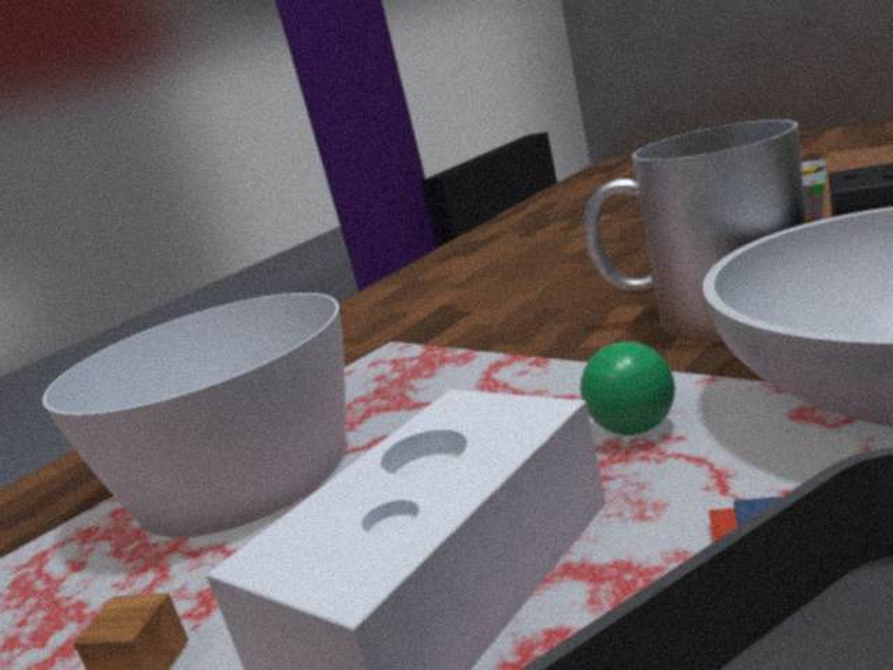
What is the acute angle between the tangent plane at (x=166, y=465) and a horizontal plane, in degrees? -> 77 degrees.
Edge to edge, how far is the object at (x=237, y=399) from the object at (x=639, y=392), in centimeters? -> 12.0 centimetres.
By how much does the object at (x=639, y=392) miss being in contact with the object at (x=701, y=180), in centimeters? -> 8.0 centimetres.
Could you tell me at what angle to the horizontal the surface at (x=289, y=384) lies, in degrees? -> 79 degrees.
